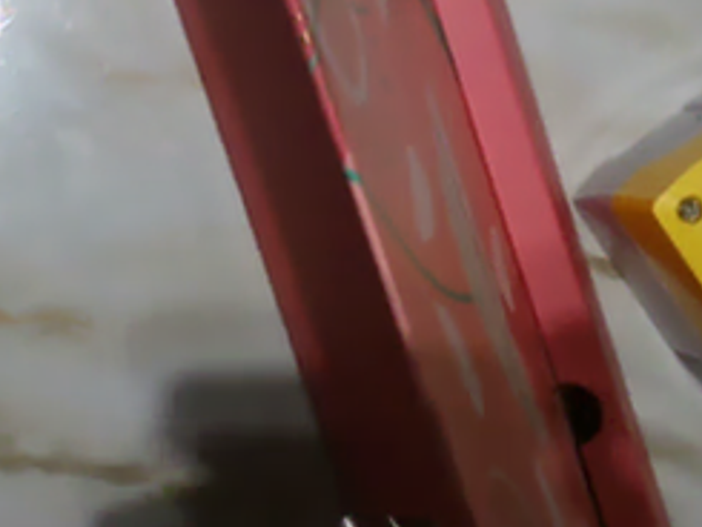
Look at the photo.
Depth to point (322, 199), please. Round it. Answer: 0.40 metres
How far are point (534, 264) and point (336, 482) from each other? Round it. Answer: 0.10 metres
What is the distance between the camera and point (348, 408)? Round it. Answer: 0.43 metres
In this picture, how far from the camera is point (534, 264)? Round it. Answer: 0.43 metres
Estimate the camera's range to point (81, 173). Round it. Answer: 0.42 metres
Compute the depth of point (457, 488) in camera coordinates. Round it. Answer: 0.24 metres
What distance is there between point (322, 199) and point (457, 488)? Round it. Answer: 0.17 metres
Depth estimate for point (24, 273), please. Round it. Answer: 0.42 metres
